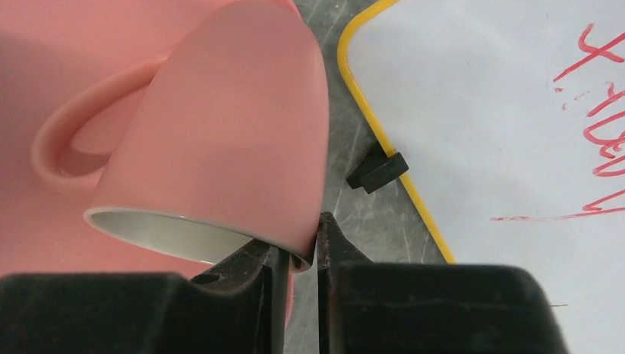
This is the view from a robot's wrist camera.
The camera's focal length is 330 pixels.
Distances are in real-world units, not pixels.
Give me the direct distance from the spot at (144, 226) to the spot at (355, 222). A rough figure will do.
0.14 m

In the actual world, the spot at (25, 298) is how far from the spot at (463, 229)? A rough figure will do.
0.24 m

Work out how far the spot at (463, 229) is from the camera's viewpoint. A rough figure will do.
0.23 m

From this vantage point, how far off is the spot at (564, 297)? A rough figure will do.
0.23 m

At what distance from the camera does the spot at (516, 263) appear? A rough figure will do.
0.23 m

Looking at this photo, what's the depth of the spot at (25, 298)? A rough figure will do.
0.03 m

